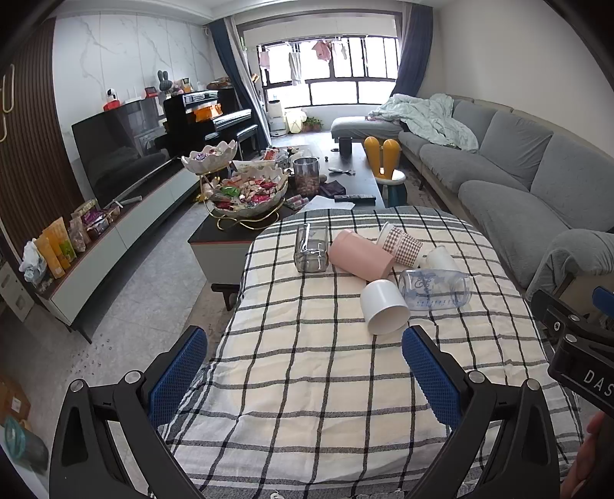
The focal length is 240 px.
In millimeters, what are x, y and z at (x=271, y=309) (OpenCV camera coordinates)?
(-58, 86, 403)

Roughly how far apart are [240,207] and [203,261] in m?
0.273

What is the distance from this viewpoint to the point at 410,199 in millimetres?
1671

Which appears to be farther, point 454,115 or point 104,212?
point 454,115

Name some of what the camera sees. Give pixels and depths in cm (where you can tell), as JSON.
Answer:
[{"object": "clear square glass", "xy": [311, 250]}, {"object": "dark coffee table", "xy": [241, 233], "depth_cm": 77.3}, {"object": "checked brown cup", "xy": [401, 246], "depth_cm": 41.9}, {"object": "checked tablecloth", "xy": [307, 384], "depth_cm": 29.5}, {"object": "small white cup", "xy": [441, 259], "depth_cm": 39.3}, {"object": "pink cup", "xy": [361, 258], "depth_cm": 40.5}]

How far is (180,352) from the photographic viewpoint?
0.079 m

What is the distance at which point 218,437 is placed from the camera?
0.698 feet

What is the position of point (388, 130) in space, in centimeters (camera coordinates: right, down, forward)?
(88.9, -138.2, 210.9)

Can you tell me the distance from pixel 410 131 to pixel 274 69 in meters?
3.325

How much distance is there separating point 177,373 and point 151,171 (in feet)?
7.640

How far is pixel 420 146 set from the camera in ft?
5.262

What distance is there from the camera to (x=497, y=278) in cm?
38.2

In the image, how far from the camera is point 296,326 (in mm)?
373

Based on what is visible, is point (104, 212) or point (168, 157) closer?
point (104, 212)

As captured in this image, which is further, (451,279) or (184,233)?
(184,233)

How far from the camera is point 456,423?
0.051 metres

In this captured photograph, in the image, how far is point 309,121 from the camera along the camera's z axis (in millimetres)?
4195

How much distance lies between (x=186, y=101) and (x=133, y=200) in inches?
50.26
